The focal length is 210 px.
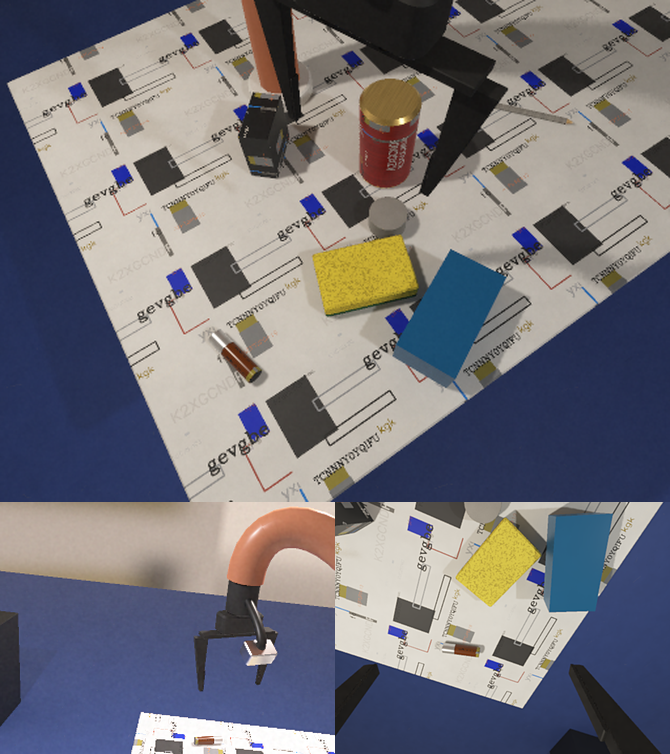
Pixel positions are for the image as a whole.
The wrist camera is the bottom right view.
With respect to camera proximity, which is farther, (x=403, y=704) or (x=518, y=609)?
(x=403, y=704)

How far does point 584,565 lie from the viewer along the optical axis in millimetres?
267

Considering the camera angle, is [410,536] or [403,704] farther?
[403,704]

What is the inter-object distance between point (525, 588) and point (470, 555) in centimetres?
9.6

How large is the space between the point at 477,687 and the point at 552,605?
24.0cm

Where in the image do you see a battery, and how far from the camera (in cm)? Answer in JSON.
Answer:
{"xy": [460, 650], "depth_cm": 37.2}

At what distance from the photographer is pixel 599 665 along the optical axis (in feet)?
4.155

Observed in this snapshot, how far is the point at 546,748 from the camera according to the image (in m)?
1.667

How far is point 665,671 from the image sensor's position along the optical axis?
1282mm

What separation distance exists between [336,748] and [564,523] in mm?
2296

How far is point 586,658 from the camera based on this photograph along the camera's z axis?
4.071 ft

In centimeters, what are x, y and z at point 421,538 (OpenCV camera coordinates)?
(-11.4, -12.7, 29.7)

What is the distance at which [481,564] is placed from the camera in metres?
0.289

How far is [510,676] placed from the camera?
0.423 m

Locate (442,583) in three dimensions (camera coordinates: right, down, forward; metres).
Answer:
(-0.093, -0.069, 0.329)

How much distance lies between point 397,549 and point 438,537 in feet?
0.210

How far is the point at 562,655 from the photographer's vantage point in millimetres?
1234

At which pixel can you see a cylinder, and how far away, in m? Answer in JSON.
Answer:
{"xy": [483, 502], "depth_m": 0.253}

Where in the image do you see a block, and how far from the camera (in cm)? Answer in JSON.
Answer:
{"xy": [575, 560], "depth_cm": 26.4}

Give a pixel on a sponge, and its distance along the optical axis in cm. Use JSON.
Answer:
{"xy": [498, 563], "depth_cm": 28.8}
